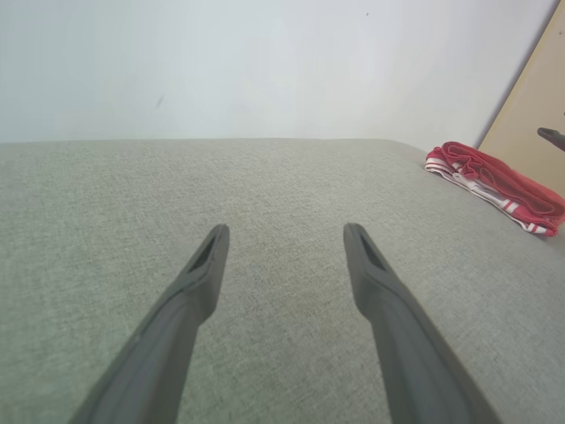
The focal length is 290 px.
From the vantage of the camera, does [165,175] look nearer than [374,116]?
Yes

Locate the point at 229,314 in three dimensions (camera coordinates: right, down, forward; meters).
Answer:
(-0.023, 0.045, 0.122)

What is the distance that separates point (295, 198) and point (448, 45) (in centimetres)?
79.6

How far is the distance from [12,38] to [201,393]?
1.424 feet

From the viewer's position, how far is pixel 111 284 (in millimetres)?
118

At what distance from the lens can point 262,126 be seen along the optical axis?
1.867ft

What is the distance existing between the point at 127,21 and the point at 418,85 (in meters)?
0.699

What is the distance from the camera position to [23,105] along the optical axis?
0.343 metres

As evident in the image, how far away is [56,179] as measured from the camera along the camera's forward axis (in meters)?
0.171

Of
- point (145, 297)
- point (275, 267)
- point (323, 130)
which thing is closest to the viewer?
point (145, 297)

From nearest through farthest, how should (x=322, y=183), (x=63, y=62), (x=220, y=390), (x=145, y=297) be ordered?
1. (x=220, y=390)
2. (x=145, y=297)
3. (x=322, y=183)
4. (x=63, y=62)

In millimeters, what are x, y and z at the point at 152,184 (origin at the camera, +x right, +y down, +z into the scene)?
(-89, -19, 196)

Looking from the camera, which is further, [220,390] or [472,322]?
[472,322]

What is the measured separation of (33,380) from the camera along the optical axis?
0.270 ft

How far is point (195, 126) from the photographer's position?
0.489 meters

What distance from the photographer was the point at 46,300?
0.104m

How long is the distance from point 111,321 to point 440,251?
22.2cm

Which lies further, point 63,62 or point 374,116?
point 374,116

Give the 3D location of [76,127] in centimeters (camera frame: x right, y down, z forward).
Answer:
(-28.4, -11.7, 38.8)

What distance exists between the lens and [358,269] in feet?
0.293

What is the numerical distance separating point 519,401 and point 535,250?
0.219m

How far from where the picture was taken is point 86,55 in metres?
0.356

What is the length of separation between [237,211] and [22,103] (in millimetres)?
353
